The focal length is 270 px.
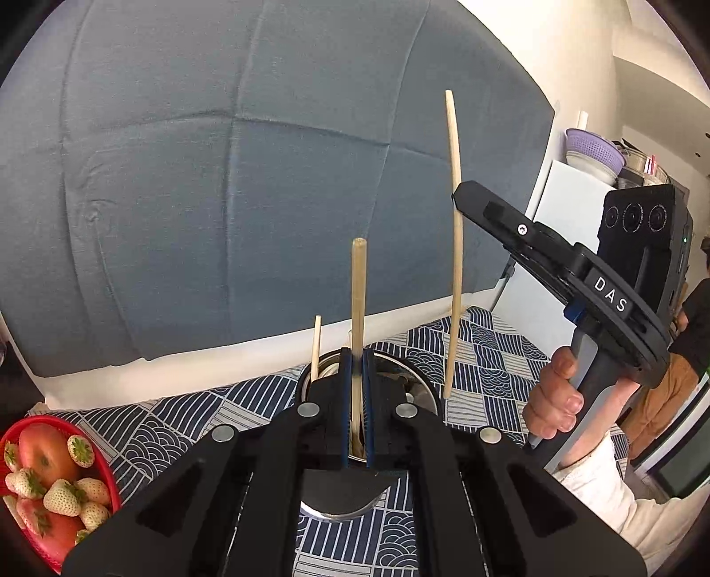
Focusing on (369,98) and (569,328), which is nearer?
(369,98)

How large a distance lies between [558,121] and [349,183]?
792 millimetres

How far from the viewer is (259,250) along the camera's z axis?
1.053 ft

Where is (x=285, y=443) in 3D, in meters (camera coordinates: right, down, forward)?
(-0.018, 0.041, 0.063)

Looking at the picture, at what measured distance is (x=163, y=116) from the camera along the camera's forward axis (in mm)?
174

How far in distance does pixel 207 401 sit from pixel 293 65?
408mm

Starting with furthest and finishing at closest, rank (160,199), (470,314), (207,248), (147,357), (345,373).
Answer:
1. (470,314)
2. (147,357)
3. (207,248)
4. (160,199)
5. (345,373)

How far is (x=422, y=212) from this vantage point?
444 mm

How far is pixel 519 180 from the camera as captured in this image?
0.580m

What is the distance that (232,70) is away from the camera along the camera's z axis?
185mm

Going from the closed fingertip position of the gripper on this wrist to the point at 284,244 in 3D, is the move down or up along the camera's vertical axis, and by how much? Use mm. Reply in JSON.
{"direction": "up", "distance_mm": 91}

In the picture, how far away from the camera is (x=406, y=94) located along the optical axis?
30.2cm

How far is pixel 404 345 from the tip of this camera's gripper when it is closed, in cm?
37.4

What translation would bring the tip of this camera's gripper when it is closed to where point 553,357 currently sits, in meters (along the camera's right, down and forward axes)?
(0.136, 0.012, 0.015)

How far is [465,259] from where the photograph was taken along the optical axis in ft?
2.010

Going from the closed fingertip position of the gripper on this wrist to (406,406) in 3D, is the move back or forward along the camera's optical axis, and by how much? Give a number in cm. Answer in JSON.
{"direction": "back", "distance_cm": 5.1}

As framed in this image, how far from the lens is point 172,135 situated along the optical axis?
191mm

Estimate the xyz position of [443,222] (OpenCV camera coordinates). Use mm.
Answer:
(170, -127, 489)

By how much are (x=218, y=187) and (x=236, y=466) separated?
0.272m

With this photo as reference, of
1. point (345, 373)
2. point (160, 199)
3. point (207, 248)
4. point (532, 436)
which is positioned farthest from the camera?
point (207, 248)

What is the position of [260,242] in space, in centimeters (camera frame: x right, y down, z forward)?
(-11.3, -5.6, 31.6)

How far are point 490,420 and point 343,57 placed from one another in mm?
548

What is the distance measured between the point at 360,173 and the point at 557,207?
2.374ft

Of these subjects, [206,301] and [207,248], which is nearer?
[207,248]

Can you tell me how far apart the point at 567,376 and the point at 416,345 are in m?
0.366

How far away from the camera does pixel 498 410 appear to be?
38.8 centimetres

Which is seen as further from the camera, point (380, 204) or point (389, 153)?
point (380, 204)
